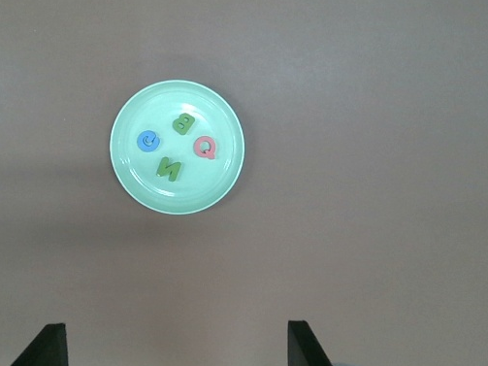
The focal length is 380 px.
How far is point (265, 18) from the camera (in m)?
0.54
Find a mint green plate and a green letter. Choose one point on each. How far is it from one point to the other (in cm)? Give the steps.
Mint green plate: pixel (177, 144), depth: about 57.4 cm
Green letter: pixel (166, 168), depth: about 57.8 cm
Difference across the image: about 4.0 cm
Depth difference = 57.8 - 57.4 = 0.4 cm
Straight-line distance = sqrt(difference across the image^2 + depth difference^2) = sqrt(4.0^2 + 0.4^2) = 4.0 cm
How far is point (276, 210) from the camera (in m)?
0.60
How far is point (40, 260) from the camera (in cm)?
62.1
